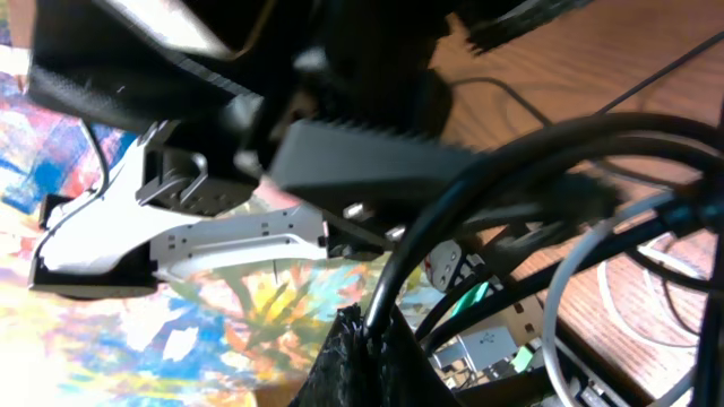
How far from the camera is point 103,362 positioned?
108.2 cm

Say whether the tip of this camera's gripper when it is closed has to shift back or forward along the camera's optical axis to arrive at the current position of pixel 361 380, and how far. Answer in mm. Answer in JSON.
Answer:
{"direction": "back", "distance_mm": 31}

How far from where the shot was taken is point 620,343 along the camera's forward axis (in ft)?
1.00

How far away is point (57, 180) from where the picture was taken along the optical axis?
0.83 m

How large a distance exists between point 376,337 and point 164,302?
118.9 cm

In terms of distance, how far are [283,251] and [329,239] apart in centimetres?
5.4

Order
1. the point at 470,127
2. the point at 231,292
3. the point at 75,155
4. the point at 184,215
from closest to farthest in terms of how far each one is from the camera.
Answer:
1. the point at 184,215
2. the point at 470,127
3. the point at 75,155
4. the point at 231,292

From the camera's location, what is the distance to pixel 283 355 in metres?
1.40

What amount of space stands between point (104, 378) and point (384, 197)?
1.39 meters

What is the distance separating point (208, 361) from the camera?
49.26 inches

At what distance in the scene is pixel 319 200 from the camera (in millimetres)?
101

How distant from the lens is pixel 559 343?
33.7 cm

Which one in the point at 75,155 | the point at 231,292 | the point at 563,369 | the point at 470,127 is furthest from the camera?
the point at 231,292

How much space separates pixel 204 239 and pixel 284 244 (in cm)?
8.6

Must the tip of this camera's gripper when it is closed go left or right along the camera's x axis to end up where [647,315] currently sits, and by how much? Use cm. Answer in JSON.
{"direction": "right", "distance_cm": 23.0}

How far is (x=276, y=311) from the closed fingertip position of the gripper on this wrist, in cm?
126.9

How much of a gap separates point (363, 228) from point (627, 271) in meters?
0.29

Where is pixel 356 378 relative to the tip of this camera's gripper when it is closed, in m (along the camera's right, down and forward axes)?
(0.000, -0.004, -0.031)

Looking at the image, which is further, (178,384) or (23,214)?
(178,384)

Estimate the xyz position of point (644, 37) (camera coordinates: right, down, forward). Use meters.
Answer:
(0.232, -0.133, 0.295)

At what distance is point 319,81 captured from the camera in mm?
108

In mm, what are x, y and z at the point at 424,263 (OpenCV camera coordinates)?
(88, 82, 486)

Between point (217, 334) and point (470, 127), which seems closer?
point (470, 127)

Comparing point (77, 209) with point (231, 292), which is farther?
point (231, 292)

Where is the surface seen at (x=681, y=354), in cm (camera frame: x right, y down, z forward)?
(23.8, 11.3, 26.9)

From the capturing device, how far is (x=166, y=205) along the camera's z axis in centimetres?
23.6

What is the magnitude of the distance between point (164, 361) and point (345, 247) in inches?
41.94
